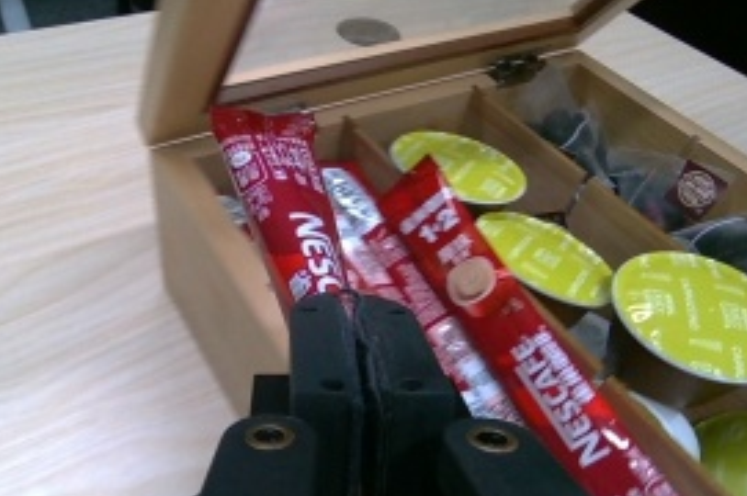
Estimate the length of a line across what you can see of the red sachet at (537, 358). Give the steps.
Physical size: about 2.1 cm
Endpoints: (504, 383), (562, 340)
Size in pixels = sqrt((562 - 504)^2 + (383 - 340)^2) = 72 px
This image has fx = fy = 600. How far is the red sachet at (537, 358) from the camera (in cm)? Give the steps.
Depth = focal length * physical size / size in pixels = 600 * 2.1 / 72 = 17.5 cm
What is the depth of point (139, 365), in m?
0.247
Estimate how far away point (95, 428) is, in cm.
22.7
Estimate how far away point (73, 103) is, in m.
0.364
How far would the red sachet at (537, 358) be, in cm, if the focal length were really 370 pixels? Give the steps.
Depth = focal length * physical size / size in pixels = 370 * 2.1 / 72 = 10.8 cm
